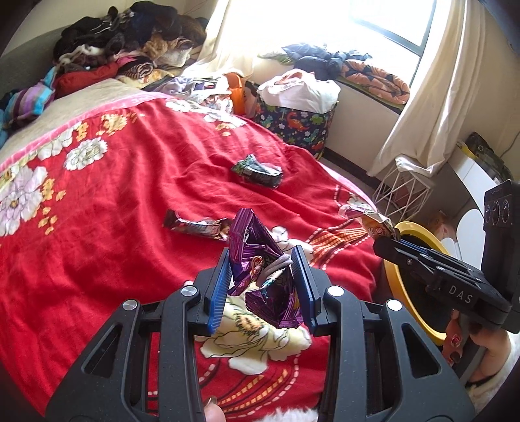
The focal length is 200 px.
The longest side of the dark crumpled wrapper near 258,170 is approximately 78 mm.
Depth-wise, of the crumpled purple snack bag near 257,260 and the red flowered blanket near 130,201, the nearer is the crumpled purple snack bag.
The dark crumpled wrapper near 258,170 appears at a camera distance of 314 mm.
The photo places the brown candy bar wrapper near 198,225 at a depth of 208 mm.
